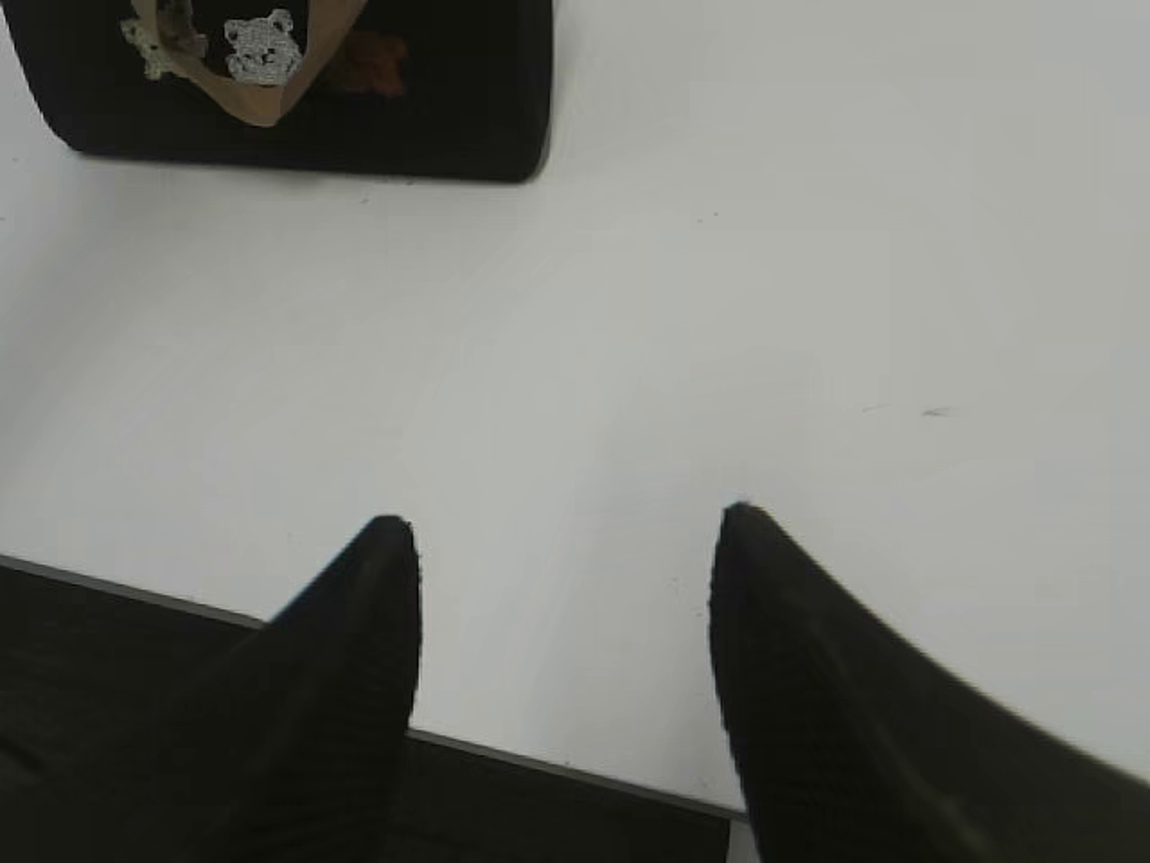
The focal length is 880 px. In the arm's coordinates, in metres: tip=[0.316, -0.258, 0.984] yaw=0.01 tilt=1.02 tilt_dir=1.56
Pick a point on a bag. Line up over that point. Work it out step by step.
Bag: at (274, 72)
Spot straight below the gripper: (547, 831)
Error right in the image ≈ -0.129 m
Error up in the image ≈ 0.318 m
Image right, in the arm's axes = (cos(yaw), sin(yaw)) = (cos(0.01), sin(0.01)) = (1.000, 0.010)
Image up, in the arm's axes = (-sin(yaw), cos(yaw)) = (-0.010, 1.000)
Move = error right × image right + error up × image up = -0.129 × (1.000, 0.010) + 0.318 × (-0.010, 1.000) = (-0.132, 0.317) m
Goal = tip + move = (0.316, -0.258) + (-0.132, 0.317) = (0.184, 0.059) m
Distance to move = √((-0.132)² + 0.317²) = 0.343 m
Lined up already (within 0.02 m)? 0.343 ≥ 0.02, so no
